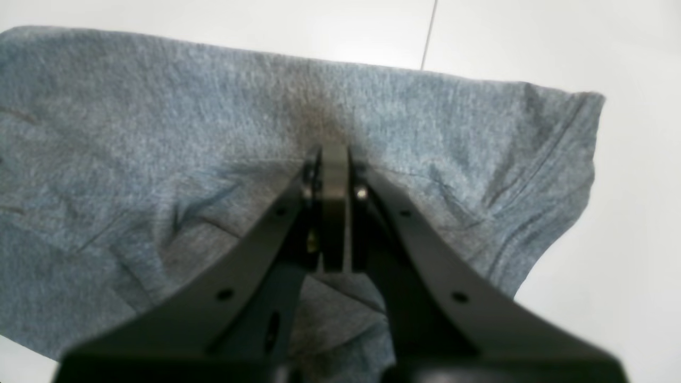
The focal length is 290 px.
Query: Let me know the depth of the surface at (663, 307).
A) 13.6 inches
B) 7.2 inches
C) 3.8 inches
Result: B)
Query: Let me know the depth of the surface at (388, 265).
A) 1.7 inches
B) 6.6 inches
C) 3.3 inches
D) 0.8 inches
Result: C)
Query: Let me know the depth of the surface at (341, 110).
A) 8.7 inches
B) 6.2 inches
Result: B)
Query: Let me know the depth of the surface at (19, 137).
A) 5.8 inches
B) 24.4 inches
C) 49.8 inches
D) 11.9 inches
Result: A)
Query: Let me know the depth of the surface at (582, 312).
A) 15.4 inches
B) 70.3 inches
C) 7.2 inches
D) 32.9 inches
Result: C)
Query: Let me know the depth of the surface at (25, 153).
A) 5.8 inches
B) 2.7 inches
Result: A)
